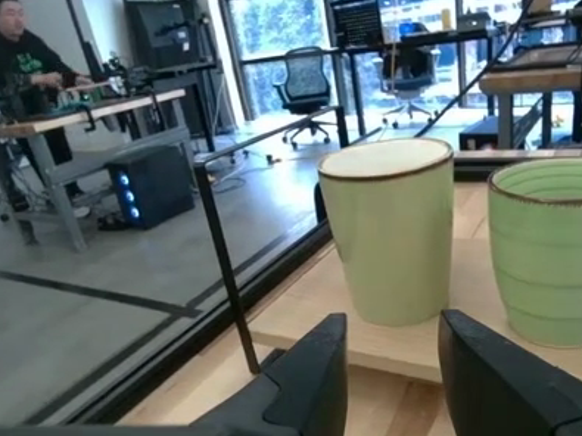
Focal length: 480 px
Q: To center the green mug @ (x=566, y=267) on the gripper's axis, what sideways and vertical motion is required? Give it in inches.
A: 4.4 inches to the right, 1.8 inches down.
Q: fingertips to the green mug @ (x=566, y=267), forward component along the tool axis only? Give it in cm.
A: 15.1 centimeters.
